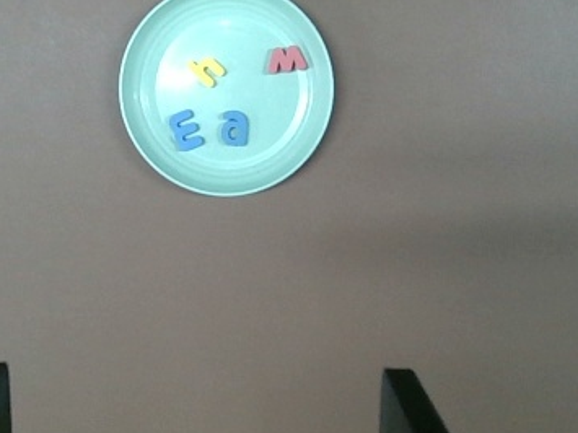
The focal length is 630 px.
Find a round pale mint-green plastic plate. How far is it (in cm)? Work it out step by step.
Pixel: (272, 85)
Endpoints: (119, 88), (332, 88)
Apparent span = 332 − 119 = 213 px
Actual span ≈ 19.9 cm
Distance from the camera = focal length × actual span ÷ apparent span = 630 × 19.9 ÷ 213 = 58.9 cm
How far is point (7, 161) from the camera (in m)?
0.625
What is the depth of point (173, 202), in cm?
62.3
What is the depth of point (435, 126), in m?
0.607
